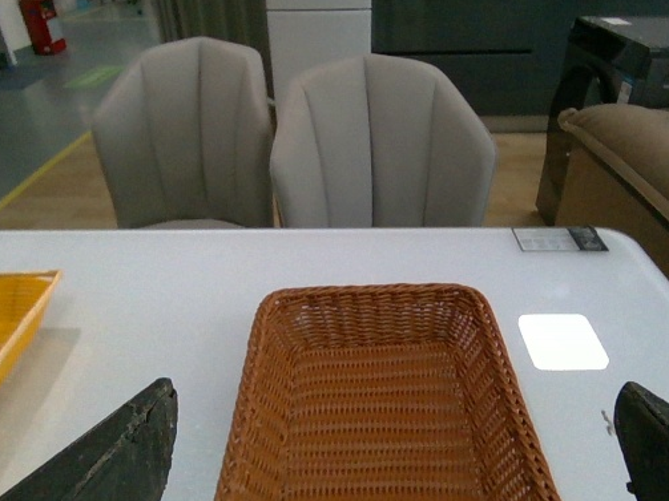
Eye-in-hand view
In the gripper's own frame, the basket located at (383, 464)'s up/down displacement from the approach line is 30.6 cm down.
The along-axis distance from the fingertips to the basket located at (383, 464) works out to 24.4 cm.
